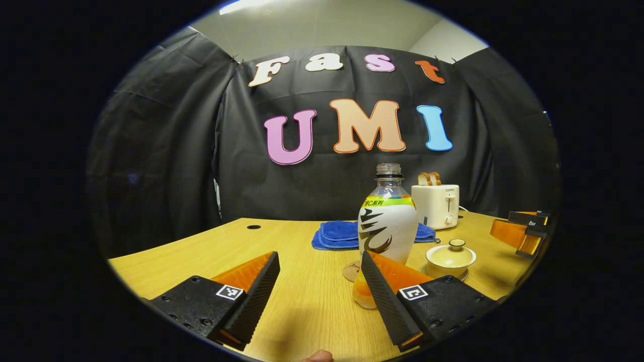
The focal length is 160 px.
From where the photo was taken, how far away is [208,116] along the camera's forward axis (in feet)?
1.998

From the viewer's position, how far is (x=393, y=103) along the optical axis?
2.093 feet

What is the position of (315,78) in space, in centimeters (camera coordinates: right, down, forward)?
(-3.6, -62.8, 67.0)

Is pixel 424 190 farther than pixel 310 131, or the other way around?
pixel 310 131

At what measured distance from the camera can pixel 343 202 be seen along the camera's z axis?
65.1 centimetres

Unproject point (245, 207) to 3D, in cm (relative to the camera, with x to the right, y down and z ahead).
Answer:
(-35.1, 11.9, 66.9)

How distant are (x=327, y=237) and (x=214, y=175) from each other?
0.667m

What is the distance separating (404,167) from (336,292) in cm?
61.2

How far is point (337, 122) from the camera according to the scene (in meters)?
0.656

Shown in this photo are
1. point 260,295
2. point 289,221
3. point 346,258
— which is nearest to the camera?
point 260,295

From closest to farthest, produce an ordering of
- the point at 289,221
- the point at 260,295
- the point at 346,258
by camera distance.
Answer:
the point at 260,295
the point at 346,258
the point at 289,221

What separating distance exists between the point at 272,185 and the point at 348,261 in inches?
19.84

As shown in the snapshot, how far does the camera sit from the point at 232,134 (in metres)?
0.670

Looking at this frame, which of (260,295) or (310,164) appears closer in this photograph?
(260,295)

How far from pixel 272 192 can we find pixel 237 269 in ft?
1.971

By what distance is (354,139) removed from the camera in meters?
0.642

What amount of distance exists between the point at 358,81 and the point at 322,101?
0.814ft

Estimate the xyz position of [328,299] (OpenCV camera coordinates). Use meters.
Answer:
(0.008, 0.170, 0.159)

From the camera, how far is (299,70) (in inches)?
26.54

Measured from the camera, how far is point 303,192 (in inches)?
26.06

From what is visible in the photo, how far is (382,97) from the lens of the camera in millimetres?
647

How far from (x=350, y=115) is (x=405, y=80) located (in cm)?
49.2

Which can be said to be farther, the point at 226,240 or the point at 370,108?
the point at 370,108
